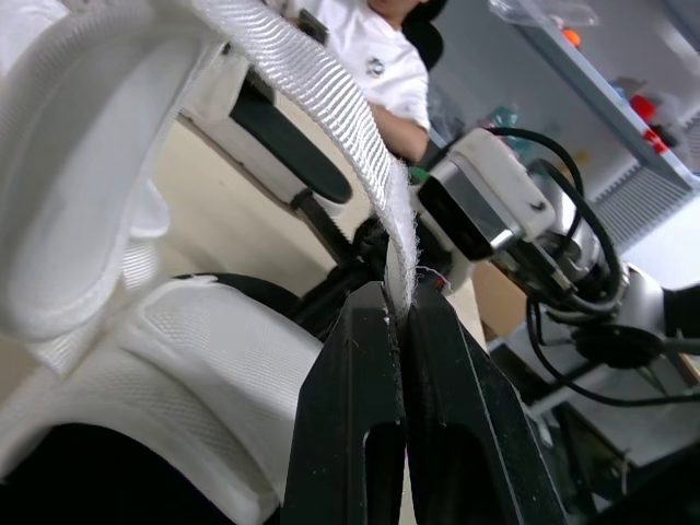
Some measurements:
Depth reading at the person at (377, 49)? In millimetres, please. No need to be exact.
1099 mm
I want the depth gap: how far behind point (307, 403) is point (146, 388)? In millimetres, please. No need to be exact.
40 mm
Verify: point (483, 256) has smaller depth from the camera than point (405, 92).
yes
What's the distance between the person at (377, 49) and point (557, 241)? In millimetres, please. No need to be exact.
998 mm
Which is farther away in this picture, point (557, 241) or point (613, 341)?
point (613, 341)
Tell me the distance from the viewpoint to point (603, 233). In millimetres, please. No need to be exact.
256 mm
